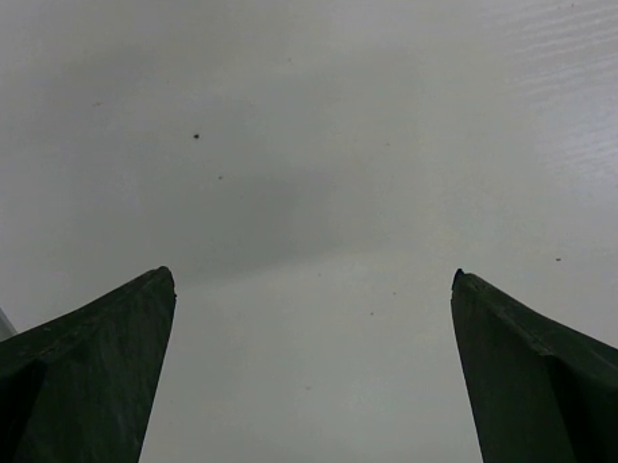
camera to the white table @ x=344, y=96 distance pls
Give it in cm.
24.3
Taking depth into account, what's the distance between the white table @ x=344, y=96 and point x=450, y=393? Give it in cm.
19.3
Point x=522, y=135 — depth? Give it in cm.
24.0
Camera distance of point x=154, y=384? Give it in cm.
13.7
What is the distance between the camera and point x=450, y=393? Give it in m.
0.322
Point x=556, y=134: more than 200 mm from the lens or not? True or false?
true
